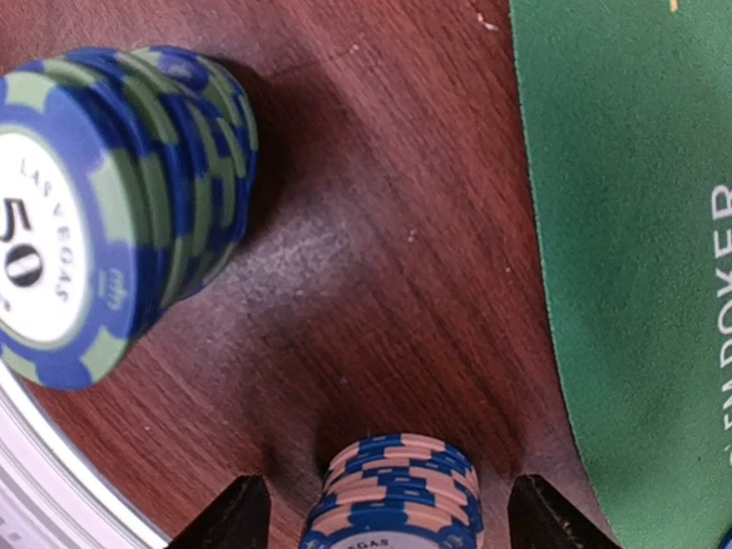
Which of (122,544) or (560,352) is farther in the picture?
(122,544)

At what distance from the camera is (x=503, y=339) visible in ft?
0.276

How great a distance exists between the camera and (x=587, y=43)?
63 millimetres

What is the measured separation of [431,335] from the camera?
85 mm

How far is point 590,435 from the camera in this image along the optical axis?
0.288ft

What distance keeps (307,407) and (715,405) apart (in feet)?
0.351

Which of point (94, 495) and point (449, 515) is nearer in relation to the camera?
point (449, 515)

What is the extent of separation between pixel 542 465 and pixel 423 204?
7.2cm

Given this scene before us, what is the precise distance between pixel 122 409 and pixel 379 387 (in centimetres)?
7.1

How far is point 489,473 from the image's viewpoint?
95 mm

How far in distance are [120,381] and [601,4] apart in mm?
139

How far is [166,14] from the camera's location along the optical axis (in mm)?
70

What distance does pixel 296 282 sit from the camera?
8.4 cm

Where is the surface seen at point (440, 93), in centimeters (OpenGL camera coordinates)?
(1.3, 3.3, -7.1)

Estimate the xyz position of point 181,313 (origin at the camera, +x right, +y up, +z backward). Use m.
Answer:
(-0.041, -0.009, -0.089)

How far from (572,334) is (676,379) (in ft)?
0.114

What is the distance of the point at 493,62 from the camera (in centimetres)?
6.8

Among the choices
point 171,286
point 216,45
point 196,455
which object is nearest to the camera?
point 171,286

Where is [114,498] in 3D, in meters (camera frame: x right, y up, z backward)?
(-0.086, -0.075, -0.113)

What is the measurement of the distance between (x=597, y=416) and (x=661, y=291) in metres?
0.033

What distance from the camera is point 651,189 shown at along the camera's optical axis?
0.070 meters

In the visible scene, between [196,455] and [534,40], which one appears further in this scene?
[196,455]

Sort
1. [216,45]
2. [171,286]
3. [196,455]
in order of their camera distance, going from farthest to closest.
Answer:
[196,455] → [216,45] → [171,286]
